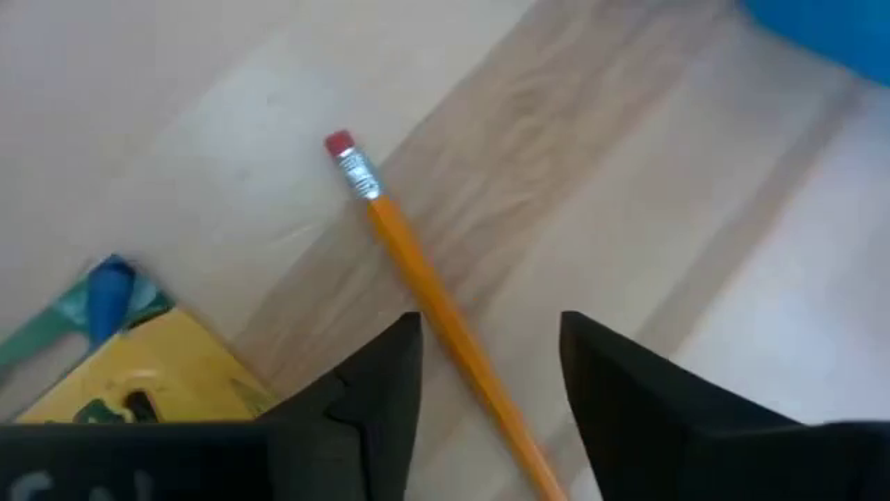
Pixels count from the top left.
**Question:** How far forward, along the gripper's axis, is the orange pencil from the tips of the jaws in centimetres? A rough figure will do.
**Answer:** ~2 centimetres

**Question:** left/right distance from the fingertips to the orange pencil
Measure in centimetres. A rough figure will do.
**Answer:** left by 3 centimetres

